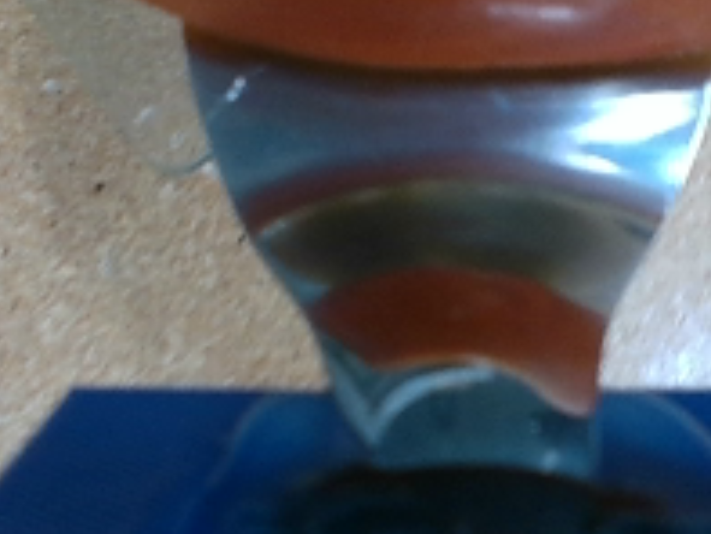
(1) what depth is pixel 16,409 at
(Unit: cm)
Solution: Estimated at 23.6 cm.
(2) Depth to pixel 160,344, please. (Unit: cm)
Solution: Estimated at 23.7 cm.
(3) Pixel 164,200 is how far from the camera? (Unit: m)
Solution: Looks like 0.243 m.
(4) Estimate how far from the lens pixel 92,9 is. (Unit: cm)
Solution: About 25.4 cm from the camera.
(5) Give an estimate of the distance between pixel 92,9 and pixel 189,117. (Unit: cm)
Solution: Just about 3.5 cm.
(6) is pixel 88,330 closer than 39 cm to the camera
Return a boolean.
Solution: true
